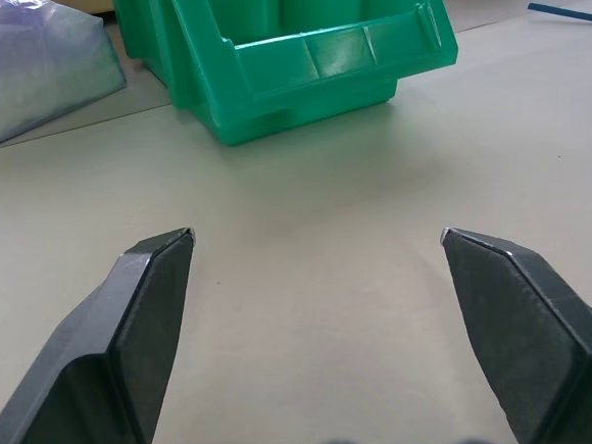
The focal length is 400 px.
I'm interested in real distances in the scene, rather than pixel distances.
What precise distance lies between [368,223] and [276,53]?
0.078m

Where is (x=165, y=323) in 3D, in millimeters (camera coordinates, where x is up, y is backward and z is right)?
(-21, -83, -27)

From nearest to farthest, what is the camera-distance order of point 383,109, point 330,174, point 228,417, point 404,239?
point 228,417, point 404,239, point 330,174, point 383,109

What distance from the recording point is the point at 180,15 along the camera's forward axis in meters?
0.145

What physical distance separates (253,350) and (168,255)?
0.125 ft

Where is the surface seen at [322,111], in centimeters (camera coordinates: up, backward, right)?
(5.4, -19.7, 1.3)

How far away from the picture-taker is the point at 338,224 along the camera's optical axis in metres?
0.147

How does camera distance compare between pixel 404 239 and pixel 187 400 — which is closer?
pixel 187 400

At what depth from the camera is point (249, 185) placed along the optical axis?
6.46 inches

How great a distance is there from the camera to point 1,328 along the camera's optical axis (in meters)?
0.110

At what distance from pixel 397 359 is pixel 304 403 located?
0.027 m

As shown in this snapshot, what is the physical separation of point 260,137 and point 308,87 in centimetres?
3.8

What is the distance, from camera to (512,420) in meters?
0.074

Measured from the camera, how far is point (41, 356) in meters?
0.059

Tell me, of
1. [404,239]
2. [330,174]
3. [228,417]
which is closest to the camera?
[228,417]

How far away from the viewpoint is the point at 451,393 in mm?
97

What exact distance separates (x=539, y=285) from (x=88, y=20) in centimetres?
23.3

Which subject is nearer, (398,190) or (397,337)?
(397,337)

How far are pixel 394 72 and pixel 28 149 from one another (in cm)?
17.5

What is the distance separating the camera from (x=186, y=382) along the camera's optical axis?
0.099 metres

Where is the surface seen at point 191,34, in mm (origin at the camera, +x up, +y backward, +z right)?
(69, -146, -38)

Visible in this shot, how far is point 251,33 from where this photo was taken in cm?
28.8
